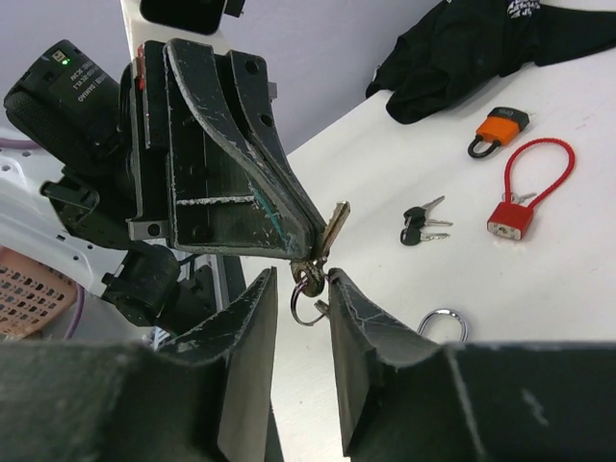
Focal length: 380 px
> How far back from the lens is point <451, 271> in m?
Point <451, 271> sits about 0.382 m away.
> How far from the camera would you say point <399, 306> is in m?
Depth: 0.387 m.
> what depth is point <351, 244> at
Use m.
0.477 m from the camera.
